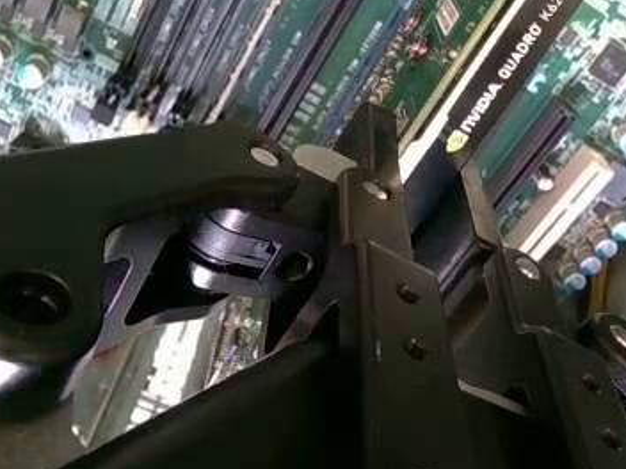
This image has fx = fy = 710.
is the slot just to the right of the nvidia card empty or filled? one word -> empty
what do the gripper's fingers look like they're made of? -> they look like black metal or hard plastic.
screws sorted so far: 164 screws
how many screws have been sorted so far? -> 164 screws
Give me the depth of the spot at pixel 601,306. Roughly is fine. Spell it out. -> twenty-six centimetres
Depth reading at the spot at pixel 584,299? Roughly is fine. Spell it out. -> twenty-six centimetres
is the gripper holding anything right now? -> nothing that i can see
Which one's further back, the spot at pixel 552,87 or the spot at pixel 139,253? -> the spot at pixel 552,87
